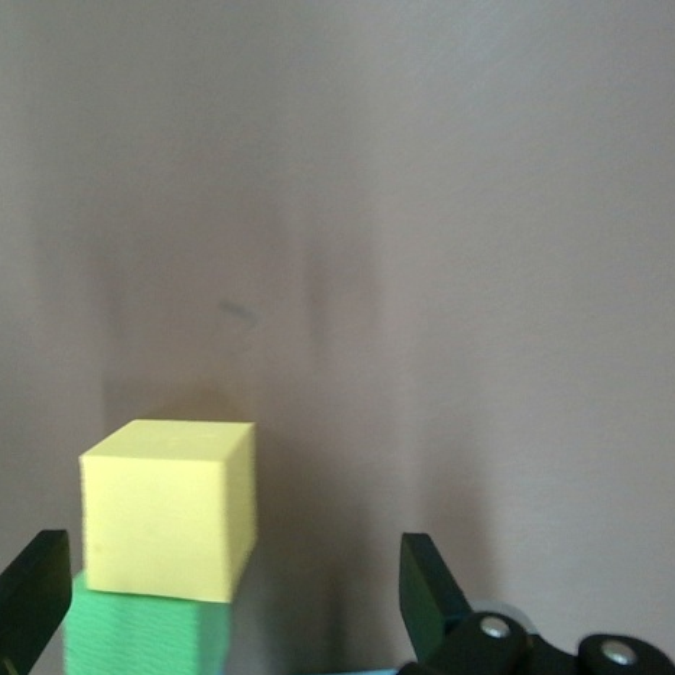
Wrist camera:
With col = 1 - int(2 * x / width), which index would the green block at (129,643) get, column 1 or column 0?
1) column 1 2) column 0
1

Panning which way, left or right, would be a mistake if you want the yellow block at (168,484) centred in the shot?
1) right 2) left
1

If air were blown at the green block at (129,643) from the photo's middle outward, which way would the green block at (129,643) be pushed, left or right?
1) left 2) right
1

